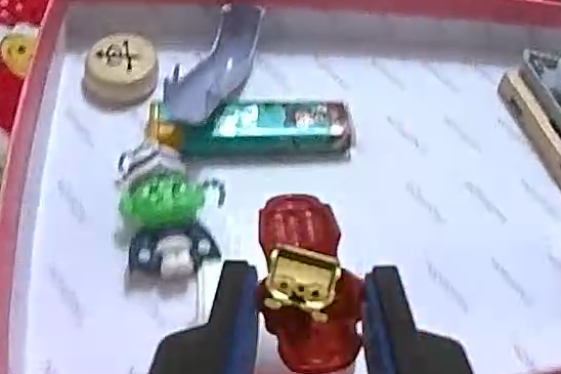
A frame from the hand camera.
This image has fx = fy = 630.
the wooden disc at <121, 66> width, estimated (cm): 3.0
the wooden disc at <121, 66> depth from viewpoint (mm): 246
